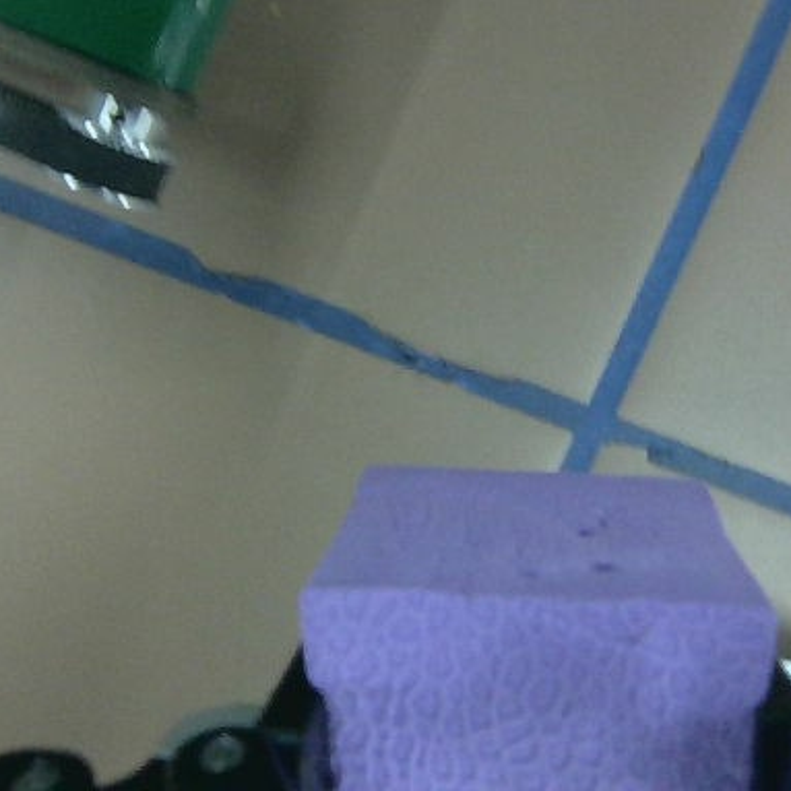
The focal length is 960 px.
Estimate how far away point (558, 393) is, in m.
0.286
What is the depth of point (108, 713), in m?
0.292
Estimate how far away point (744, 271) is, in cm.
28.4
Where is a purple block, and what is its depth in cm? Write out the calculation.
Position in the image: (517, 630)
Edge pixels: (302, 629), (775, 629)
Size in the image = 775 − 302 = 473 px
Physical size ≈ 5.9 cm
Depth = focal length × physical size / size in the image = 960 × 5.9 / 473 = 12.0 cm
